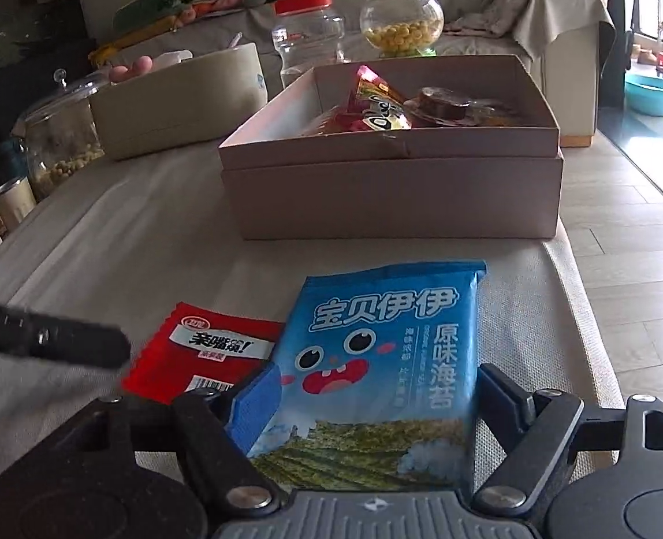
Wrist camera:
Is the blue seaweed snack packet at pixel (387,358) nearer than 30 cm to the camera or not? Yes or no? Yes
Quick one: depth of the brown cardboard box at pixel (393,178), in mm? 231 mm
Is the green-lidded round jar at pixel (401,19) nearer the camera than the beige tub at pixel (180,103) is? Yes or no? Yes
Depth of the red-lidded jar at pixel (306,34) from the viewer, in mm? 409 mm
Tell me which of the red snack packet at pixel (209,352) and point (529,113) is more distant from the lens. Point (529,113)
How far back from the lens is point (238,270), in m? 0.259 m
